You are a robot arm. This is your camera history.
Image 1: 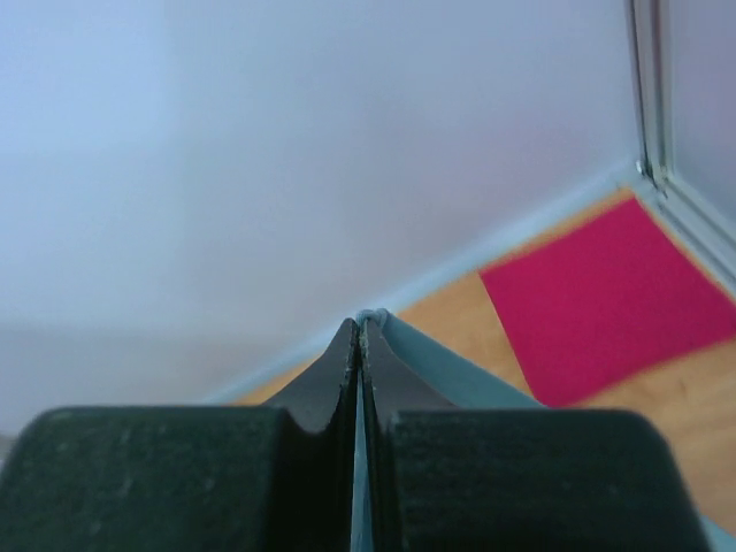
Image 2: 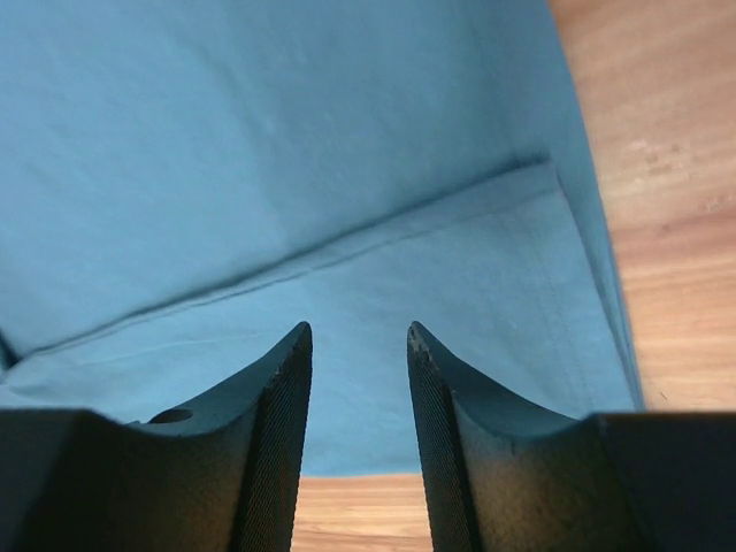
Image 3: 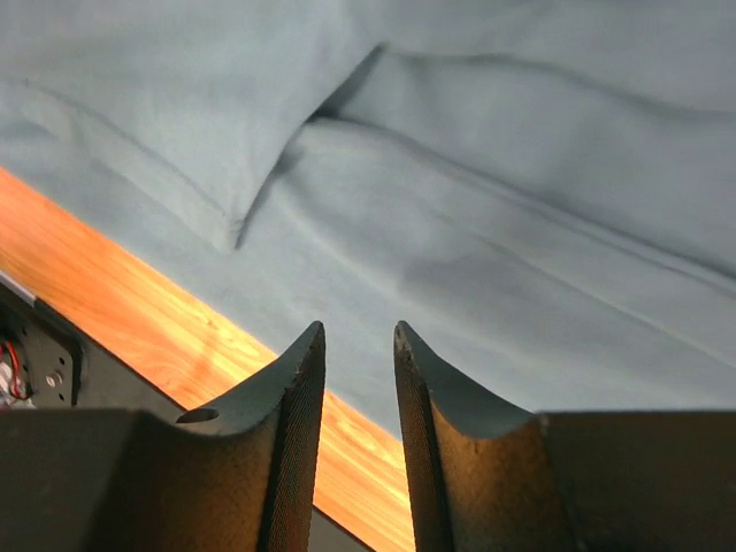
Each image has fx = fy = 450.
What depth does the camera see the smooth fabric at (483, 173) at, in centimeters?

roughly 15.8 centimetres

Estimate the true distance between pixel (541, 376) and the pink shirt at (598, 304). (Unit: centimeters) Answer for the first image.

roughly 12.0 centimetres

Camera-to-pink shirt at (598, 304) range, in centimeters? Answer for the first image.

roughly 57.1 centimetres

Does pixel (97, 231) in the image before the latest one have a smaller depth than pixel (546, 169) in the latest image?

no

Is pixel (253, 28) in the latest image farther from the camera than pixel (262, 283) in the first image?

no

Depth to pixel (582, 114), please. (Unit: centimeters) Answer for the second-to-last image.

roughly 14.4 centimetres

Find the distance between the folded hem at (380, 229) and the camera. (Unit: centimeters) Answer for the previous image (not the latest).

roughly 18.6 centimetres

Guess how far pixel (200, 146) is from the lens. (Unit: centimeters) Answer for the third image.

roughly 20.7 centimetres

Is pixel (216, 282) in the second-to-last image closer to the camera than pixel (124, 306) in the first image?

yes

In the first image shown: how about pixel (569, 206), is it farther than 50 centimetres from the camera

yes

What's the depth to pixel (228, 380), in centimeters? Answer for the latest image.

roughly 26.6 centimetres

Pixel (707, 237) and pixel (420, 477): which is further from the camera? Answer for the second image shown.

pixel (420, 477)

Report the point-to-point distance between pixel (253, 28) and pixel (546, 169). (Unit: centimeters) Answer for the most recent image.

roughly 12.4 centimetres

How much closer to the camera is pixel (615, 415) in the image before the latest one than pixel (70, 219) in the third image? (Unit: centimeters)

24.0 centimetres

